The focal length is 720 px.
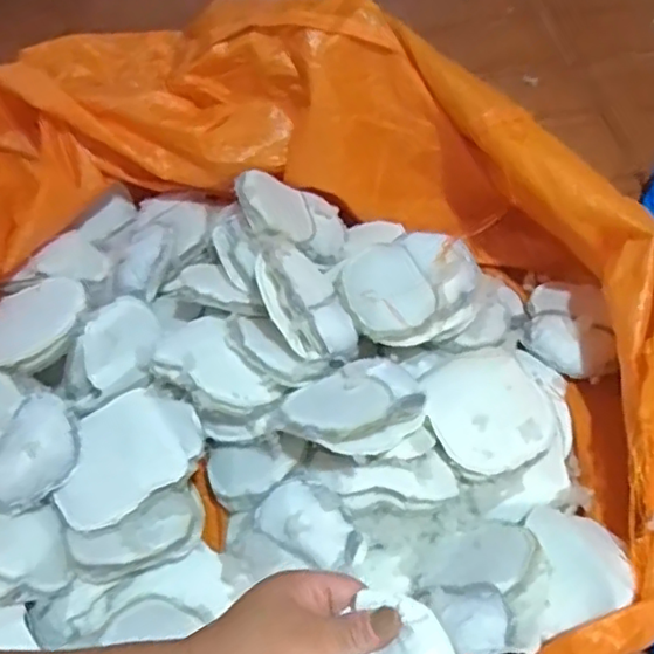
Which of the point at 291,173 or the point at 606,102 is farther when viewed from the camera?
the point at 606,102

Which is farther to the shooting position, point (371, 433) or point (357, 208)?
point (357, 208)

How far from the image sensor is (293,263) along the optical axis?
0.90 metres

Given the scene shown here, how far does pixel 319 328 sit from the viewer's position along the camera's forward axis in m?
0.87

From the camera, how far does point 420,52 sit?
3.101 ft

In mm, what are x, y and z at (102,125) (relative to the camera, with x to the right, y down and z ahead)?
(-329, -295, 1048)

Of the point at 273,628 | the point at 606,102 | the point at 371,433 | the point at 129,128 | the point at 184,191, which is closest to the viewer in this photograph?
the point at 273,628

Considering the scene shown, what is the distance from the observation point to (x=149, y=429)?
0.84 m

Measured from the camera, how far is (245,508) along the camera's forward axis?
878 mm

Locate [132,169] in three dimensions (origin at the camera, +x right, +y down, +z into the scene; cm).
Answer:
(-29.5, -24.0, 108.9)

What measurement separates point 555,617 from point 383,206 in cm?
61.3

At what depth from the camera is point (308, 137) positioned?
1.00 meters

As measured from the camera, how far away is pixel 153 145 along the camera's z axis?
1.04 metres

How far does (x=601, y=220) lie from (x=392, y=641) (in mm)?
645

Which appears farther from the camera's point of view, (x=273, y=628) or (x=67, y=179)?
(x=67, y=179)

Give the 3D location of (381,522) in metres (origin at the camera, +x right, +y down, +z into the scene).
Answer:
(0.063, 0.224, 0.827)

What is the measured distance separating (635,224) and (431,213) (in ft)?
1.04

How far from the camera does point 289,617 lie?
0.40m

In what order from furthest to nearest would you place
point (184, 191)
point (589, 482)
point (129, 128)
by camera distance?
1. point (184, 191)
2. point (129, 128)
3. point (589, 482)

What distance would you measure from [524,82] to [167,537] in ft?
3.64

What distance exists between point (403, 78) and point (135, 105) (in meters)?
0.38

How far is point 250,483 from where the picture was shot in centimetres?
88.9

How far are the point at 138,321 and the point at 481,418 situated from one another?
45.8 cm
